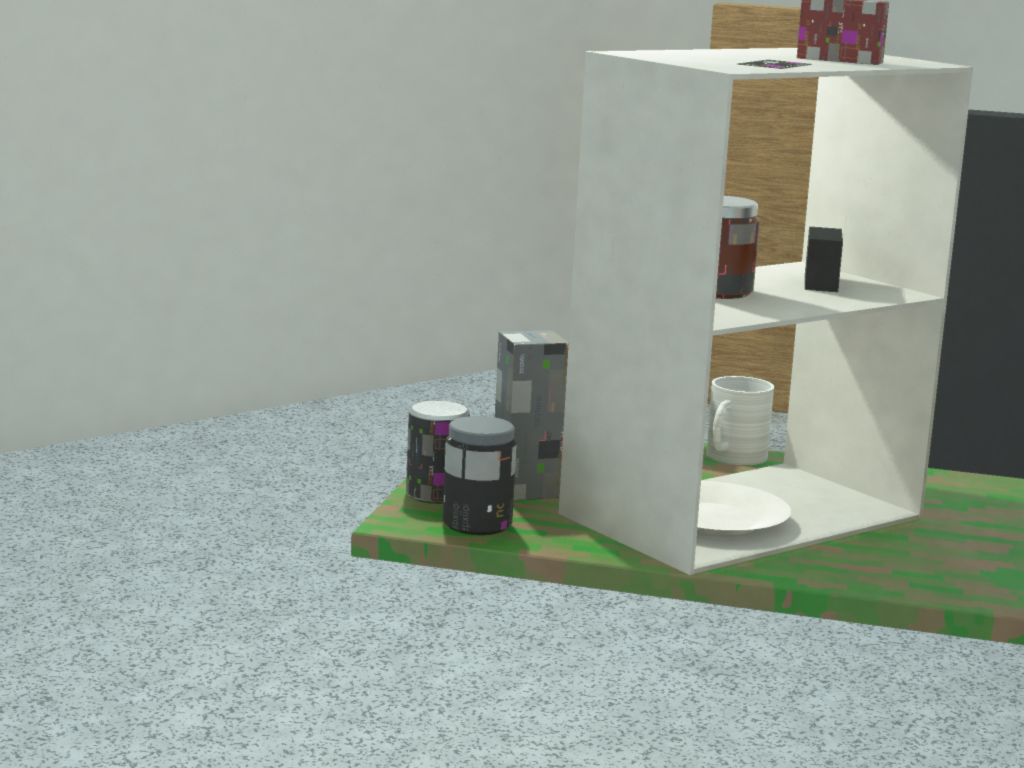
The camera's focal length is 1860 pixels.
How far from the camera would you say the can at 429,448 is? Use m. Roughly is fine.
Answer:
Around 2.2 m
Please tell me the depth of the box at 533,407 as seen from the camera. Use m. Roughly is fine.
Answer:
Around 2.2 m
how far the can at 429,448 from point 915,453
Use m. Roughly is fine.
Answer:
Around 0.6 m
